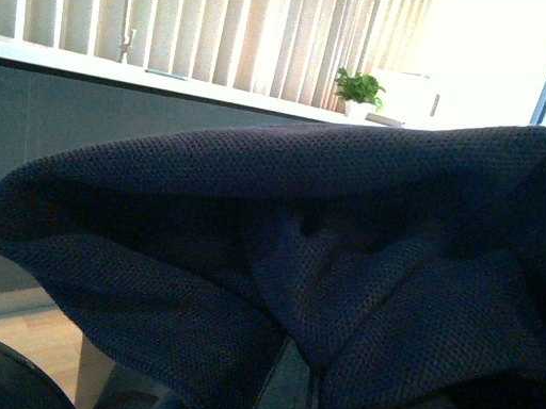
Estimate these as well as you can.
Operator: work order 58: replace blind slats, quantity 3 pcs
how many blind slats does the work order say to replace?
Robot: 3 pcs
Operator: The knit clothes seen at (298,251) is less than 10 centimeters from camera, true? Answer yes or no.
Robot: Yes.
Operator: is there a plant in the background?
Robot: yes, there is
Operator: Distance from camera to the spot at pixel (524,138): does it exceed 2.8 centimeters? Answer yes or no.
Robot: Yes.
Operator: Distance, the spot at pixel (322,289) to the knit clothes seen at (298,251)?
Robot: Roughly 0.8 centimeters.
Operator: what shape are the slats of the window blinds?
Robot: they're long, narrow vertical strips.
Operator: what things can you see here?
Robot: a dark blue piece of fabric, a potted green plant, vertical blinds, a ledge and a bit of wood-look floor.
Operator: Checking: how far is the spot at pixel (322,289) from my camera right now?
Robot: Roughly 7.7 centimeters.
